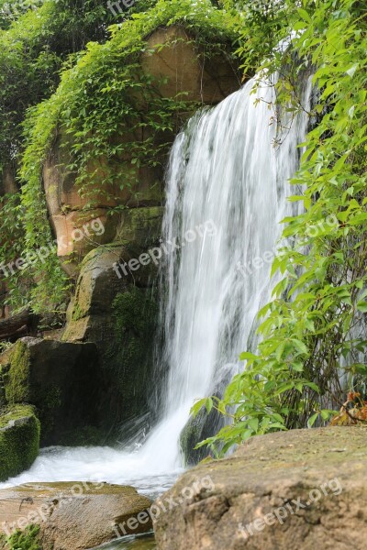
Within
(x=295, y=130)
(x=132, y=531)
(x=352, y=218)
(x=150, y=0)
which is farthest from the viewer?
(x=150, y=0)

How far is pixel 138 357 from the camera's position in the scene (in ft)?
26.6

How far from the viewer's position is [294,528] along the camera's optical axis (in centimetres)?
162

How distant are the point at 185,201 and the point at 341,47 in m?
5.22

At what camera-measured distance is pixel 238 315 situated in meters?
6.74

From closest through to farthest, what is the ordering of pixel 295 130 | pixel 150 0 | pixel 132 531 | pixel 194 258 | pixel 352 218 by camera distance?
pixel 352 218
pixel 132 531
pixel 295 130
pixel 194 258
pixel 150 0

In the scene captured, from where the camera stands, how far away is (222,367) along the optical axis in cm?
659

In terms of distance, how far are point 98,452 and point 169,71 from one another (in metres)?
5.74

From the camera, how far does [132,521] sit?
3.57m

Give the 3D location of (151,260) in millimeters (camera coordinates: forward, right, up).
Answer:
(8656, -447, 201)

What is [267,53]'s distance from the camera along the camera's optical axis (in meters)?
6.50

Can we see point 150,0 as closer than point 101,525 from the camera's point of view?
No

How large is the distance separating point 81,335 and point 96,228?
5.68ft

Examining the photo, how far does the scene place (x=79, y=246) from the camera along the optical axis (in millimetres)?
8906

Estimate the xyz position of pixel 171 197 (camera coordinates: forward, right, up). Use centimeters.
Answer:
(885, -18, 112)

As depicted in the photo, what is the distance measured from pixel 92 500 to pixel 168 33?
7.57 metres

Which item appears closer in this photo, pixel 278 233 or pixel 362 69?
pixel 362 69

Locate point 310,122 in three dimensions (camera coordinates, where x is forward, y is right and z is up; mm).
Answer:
(6047, 1254, 1508)

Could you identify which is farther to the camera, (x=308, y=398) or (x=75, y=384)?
(x=75, y=384)

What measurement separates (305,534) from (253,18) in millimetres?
5664

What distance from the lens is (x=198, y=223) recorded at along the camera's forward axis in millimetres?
8172

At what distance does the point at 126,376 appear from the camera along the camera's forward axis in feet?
26.1

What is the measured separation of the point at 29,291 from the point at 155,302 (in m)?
3.54
